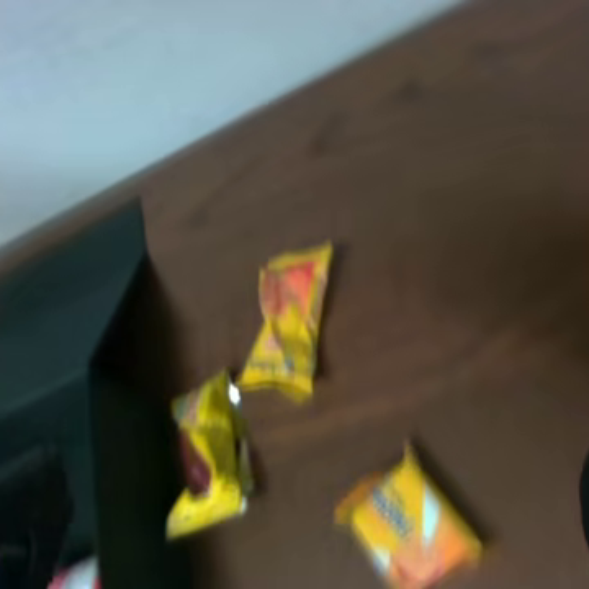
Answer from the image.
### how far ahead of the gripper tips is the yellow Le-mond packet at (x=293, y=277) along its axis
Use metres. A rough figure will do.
0.28 m

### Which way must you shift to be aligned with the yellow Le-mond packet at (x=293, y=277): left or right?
left

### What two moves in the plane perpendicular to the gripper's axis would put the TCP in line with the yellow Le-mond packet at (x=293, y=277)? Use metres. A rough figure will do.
left: 0.02 m, down: 0.08 m

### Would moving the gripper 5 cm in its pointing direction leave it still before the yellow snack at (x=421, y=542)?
yes

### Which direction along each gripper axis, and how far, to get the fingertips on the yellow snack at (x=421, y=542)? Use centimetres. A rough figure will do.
right: 5 cm, down: 16 cm, forward: 13 cm

